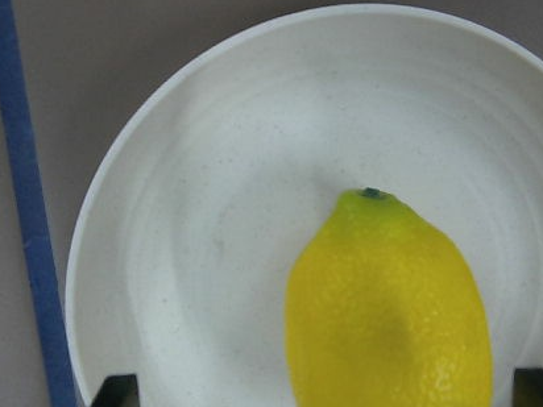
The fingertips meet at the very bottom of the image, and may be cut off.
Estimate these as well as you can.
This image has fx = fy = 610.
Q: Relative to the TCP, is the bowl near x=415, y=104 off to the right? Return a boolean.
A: True
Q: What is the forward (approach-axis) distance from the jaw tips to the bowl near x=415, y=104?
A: Looks like 6.4 cm.
